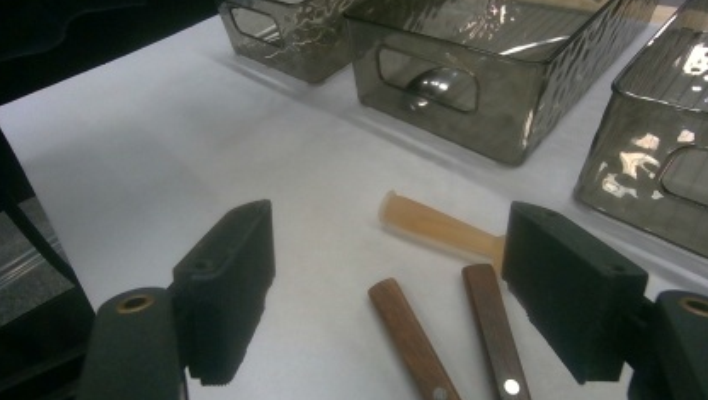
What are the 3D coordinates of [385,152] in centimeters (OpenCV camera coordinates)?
(2.4, -3.6, 27.9)

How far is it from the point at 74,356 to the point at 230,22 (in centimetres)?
33.6

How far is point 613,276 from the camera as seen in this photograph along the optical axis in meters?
0.066

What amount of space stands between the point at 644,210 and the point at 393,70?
0.178 meters

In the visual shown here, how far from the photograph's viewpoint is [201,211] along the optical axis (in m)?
0.263

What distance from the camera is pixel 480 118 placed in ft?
0.781

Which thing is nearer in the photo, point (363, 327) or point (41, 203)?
point (363, 327)

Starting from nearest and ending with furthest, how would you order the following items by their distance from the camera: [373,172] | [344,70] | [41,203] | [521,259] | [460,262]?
[521,259], [460,262], [373,172], [41,203], [344,70]

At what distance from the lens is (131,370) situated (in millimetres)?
51

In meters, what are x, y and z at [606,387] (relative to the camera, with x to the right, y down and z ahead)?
(0.108, 0.080, 0.156)

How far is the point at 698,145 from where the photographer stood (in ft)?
0.520

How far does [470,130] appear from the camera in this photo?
0.823 feet

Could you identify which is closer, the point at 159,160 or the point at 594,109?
the point at 594,109

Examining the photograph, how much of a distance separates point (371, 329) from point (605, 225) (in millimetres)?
145

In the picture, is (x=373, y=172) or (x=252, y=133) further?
(x=252, y=133)

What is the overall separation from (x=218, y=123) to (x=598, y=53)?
309 millimetres

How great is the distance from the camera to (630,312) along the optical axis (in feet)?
0.222

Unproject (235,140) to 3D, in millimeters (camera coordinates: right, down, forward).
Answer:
(-101, -51, 315)

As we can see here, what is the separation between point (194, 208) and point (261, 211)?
7.70 inches

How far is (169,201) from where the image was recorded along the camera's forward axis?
27.5cm

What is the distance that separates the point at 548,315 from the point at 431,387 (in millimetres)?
92

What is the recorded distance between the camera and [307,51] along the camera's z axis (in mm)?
330

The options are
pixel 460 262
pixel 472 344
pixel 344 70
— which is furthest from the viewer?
pixel 344 70
